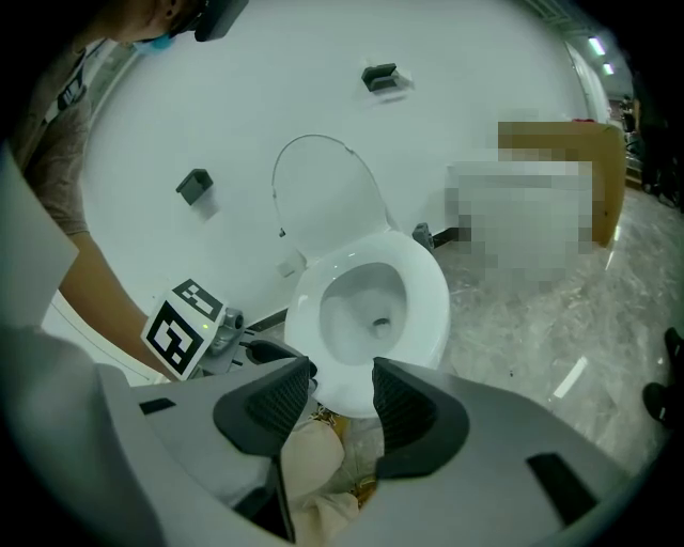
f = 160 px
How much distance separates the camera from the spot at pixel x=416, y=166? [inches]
30.1 in
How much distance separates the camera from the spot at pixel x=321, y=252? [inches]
22.6 in
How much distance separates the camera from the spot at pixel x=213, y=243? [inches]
33.3 in
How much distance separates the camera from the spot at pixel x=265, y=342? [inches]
8.0 in
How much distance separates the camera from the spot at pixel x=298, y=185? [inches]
19.7 in
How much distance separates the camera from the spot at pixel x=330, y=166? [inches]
18.5 in
